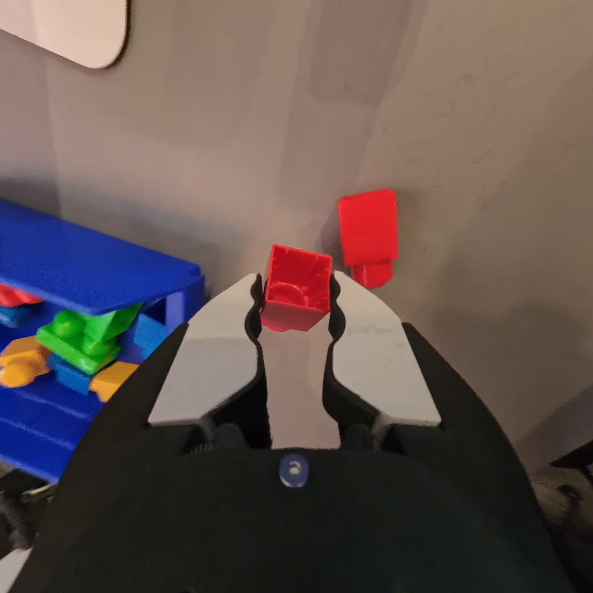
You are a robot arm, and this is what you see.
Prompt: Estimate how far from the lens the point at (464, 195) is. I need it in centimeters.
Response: Roughly 15.2 centimeters

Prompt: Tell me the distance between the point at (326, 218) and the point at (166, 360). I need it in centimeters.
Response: Roughly 13.8 centimeters

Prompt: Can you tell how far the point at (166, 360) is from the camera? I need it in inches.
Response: Roughly 3.0 inches

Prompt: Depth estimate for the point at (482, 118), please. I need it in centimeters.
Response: Roughly 13.5 centimeters

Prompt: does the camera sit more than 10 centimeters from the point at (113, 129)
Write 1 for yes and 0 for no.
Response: 1

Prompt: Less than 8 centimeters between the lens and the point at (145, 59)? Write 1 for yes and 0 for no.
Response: 0

